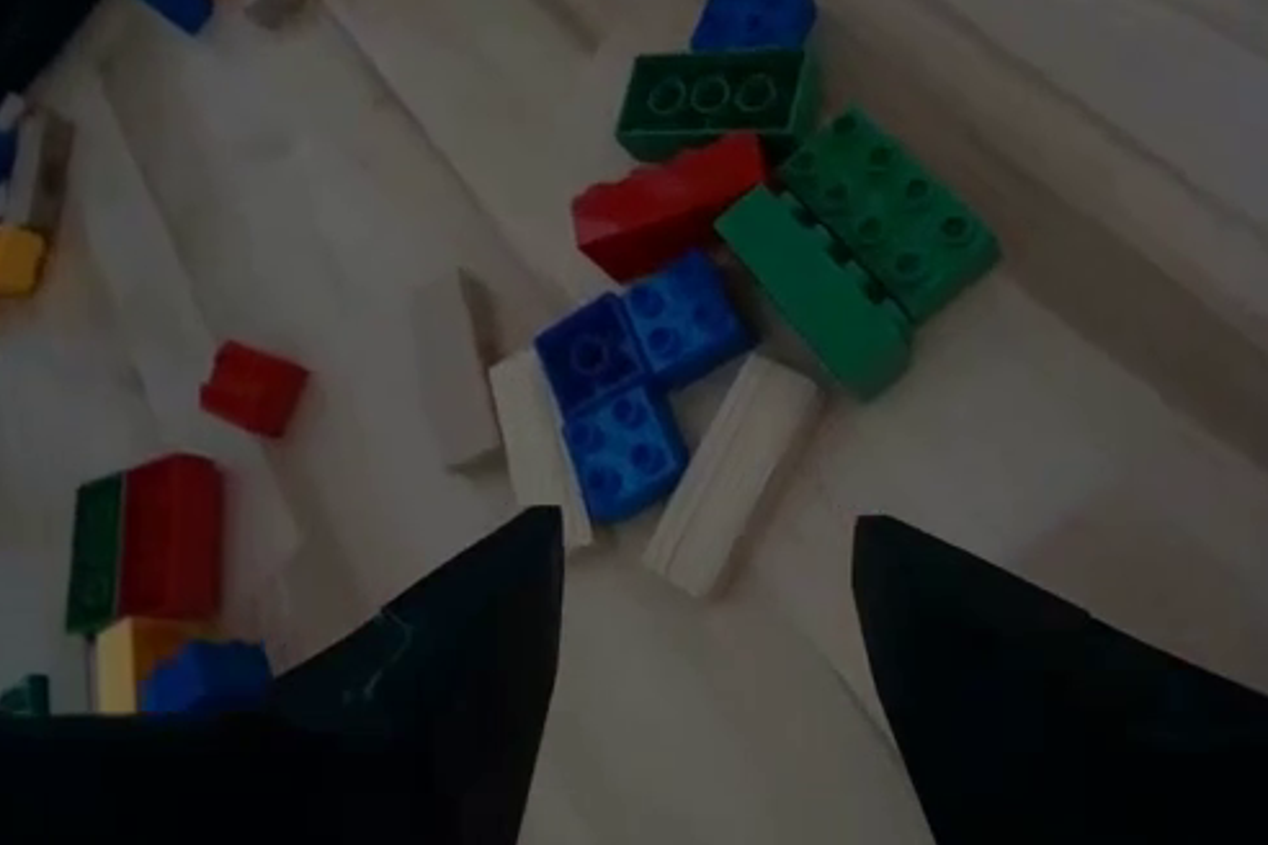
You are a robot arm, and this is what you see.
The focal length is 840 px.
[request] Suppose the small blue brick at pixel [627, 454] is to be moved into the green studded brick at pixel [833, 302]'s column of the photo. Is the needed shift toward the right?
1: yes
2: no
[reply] 1
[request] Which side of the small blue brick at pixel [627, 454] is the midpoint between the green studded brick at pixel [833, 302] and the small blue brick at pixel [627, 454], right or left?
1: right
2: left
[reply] 1
